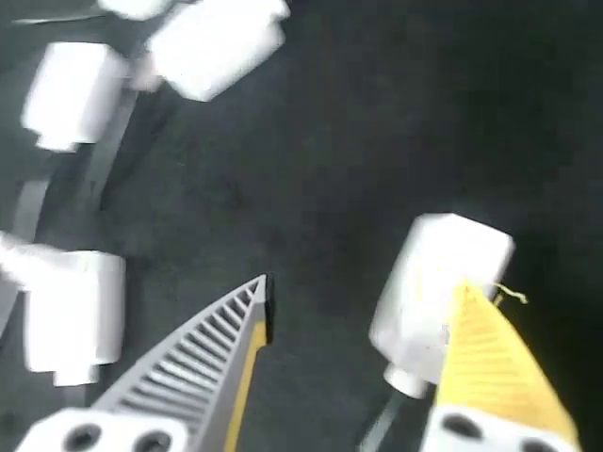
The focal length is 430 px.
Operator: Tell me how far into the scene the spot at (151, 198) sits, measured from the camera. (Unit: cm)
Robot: 20.3 cm
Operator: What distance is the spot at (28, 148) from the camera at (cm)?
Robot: 23.4 cm
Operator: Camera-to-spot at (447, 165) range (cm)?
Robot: 16.0 cm
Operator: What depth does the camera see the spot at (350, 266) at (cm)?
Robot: 16.8 cm
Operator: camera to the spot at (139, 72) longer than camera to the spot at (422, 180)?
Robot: yep
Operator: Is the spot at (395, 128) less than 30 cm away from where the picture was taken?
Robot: yep
